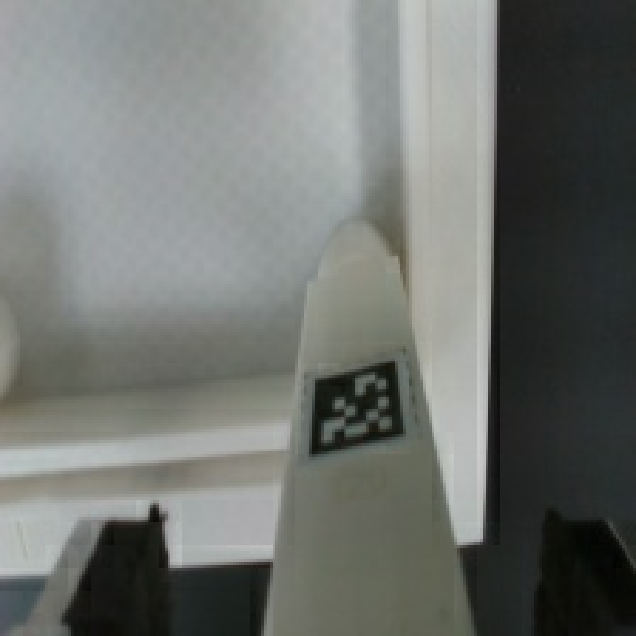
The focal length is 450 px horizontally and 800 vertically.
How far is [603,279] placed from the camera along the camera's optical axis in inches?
7.32

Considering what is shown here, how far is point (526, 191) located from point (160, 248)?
15.1 cm

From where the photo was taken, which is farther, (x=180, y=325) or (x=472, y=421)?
(x=180, y=325)

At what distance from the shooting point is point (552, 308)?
0.620ft

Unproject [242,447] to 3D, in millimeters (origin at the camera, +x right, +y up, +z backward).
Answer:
(-33, -31, -184)

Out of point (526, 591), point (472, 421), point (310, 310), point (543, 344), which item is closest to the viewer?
point (310, 310)

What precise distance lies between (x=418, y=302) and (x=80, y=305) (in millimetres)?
145

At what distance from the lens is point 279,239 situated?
0.19 meters

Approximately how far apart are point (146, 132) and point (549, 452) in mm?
190

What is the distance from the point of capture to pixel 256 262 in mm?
190

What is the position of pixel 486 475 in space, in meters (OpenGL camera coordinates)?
(0.075, -0.042, -0.206)

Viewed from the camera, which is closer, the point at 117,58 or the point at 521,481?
the point at 117,58

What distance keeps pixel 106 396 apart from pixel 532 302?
0.619ft

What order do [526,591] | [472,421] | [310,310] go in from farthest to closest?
[526,591] → [472,421] → [310,310]

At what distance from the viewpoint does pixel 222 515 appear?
183 mm

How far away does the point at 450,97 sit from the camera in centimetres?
14.9

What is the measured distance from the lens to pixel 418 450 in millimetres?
92

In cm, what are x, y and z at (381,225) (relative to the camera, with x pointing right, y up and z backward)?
(2.4, 2.0, -18.4)

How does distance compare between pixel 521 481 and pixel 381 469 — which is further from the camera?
pixel 521 481

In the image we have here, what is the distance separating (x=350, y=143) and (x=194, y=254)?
0.07 m

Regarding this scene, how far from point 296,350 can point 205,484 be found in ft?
0.16

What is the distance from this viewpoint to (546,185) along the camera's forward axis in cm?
17.9

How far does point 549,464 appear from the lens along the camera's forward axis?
0.667 ft
